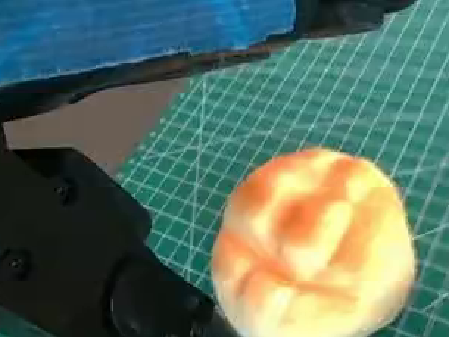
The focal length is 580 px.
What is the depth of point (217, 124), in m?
0.304
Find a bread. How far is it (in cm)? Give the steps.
Position in the image: (314, 265)
Endpoints: (212, 277), (409, 228)
Size in pixels = √((409 - 212)² + (277 - 228)²) = 203 px
True size ≈ 7.1 cm
Depth = focal length · true size / size in pixels = 580 · 7.1 / 203 = 20.3 cm
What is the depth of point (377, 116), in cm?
27.9
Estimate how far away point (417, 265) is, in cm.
22.8
